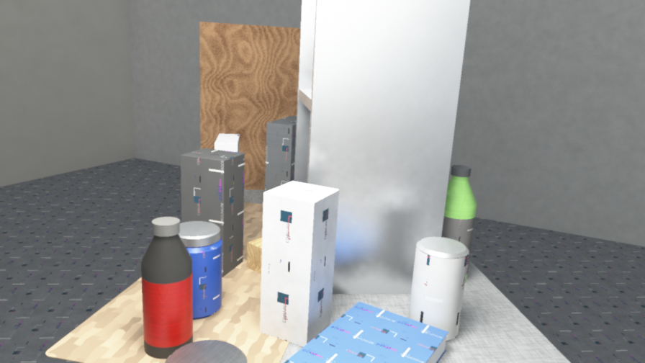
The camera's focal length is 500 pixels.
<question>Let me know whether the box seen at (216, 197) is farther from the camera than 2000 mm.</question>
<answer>Nope.</answer>
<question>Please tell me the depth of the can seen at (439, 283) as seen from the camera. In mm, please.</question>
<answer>612 mm.</answer>
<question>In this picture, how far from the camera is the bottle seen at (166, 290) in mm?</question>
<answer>548 mm.</answer>
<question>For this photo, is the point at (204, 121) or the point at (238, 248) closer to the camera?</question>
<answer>The point at (238, 248).</answer>
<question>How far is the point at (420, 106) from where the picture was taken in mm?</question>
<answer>690 mm.</answer>
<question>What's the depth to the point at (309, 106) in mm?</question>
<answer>703 mm.</answer>
